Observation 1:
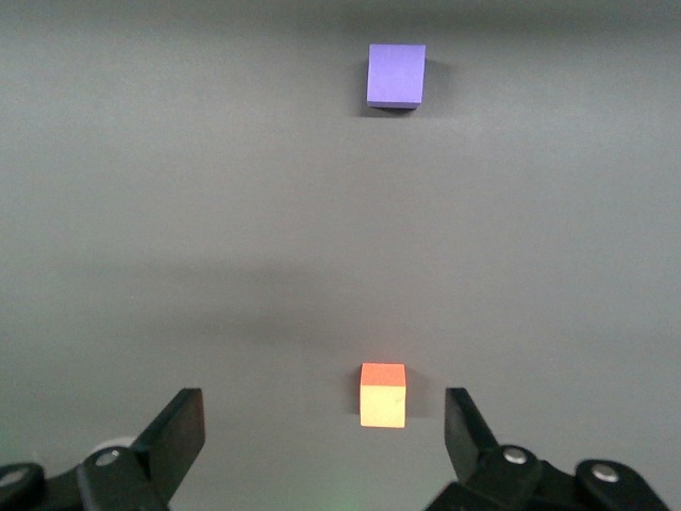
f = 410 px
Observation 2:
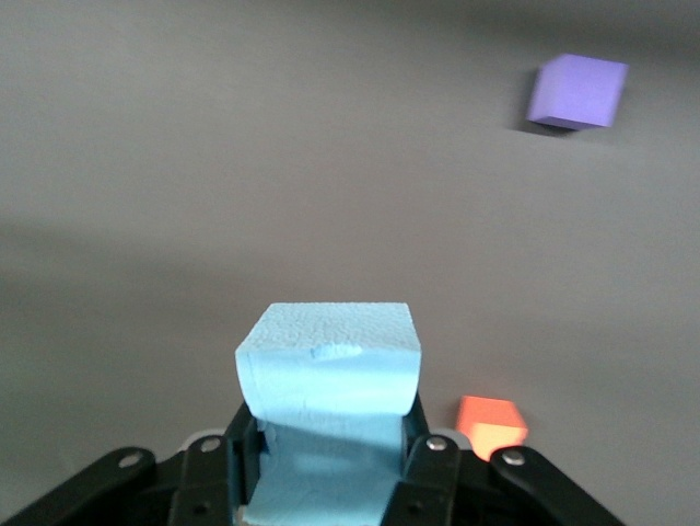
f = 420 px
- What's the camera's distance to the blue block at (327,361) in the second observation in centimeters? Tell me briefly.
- It's 13.1 cm away.
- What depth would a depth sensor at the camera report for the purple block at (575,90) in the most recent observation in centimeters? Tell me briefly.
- Estimated at 42.2 cm.
